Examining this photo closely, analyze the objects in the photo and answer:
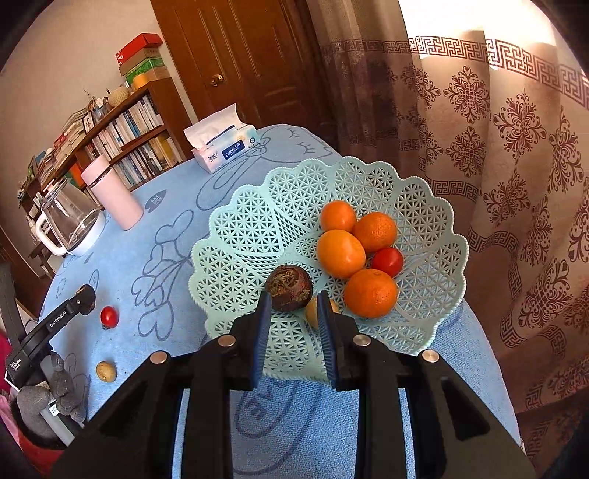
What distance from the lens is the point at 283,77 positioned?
3.223 feet

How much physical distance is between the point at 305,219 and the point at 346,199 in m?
0.049

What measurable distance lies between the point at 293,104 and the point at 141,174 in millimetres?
1027

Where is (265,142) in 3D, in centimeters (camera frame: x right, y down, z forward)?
(-5.5, -20.7, 43.6)

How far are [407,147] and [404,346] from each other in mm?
859

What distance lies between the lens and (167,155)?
3.481 feet

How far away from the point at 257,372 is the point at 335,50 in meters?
0.946

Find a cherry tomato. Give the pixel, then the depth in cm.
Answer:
(387, 261), 16.6 cm

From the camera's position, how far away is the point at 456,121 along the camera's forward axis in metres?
0.381

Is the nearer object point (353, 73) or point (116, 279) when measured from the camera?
point (116, 279)

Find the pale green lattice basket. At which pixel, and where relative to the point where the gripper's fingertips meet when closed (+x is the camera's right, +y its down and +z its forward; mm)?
(258, 228), offset (-35, -49, 98)

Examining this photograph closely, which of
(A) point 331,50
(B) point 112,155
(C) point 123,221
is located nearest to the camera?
(C) point 123,221

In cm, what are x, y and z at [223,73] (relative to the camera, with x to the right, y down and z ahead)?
(-37.1, -91.4, 93.7)

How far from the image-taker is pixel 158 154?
3.536 ft

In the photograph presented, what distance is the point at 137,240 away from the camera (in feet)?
1.094

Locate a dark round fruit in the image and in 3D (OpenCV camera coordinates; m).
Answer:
(289,288), at (-0.002, 0.035, 0.168)

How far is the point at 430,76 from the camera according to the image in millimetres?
338

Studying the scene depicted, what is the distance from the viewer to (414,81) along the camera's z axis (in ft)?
1.820

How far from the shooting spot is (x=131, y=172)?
1.146m

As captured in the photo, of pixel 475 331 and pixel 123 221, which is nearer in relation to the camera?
pixel 475 331
